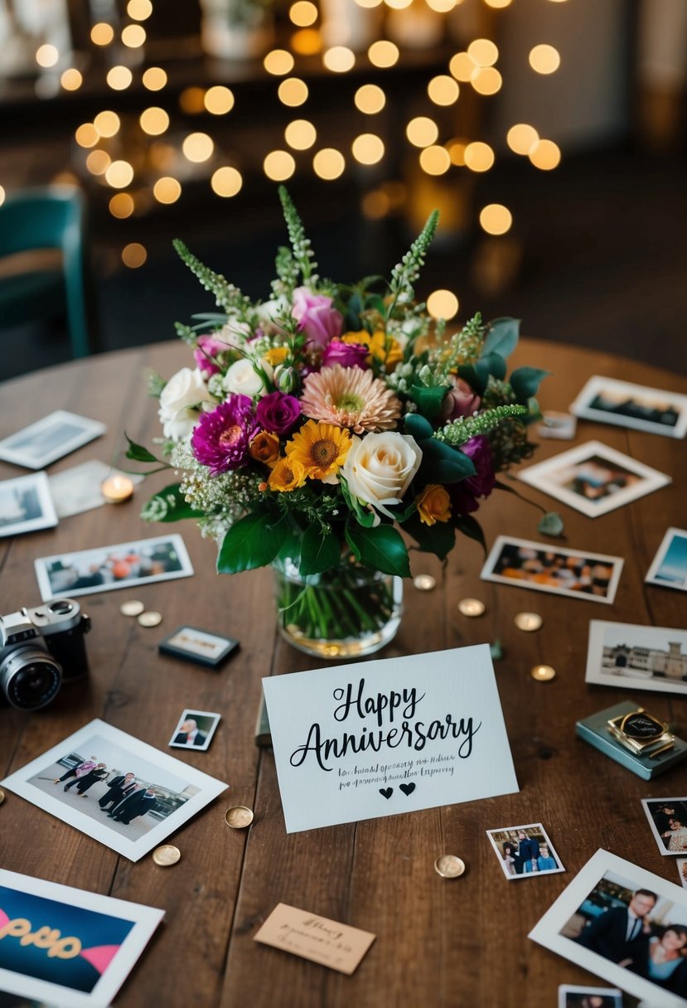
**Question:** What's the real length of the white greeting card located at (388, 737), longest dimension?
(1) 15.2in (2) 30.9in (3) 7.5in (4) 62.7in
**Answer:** (3)

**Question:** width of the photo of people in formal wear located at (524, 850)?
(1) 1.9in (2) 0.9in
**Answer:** (1)

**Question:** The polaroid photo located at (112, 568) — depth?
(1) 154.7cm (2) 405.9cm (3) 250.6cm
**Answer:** (1)

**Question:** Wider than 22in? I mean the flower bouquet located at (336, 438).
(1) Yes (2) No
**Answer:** (2)

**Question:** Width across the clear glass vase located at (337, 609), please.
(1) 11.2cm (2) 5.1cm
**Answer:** (1)

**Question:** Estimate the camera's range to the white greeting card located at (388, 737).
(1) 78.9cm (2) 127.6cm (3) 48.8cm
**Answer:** (2)

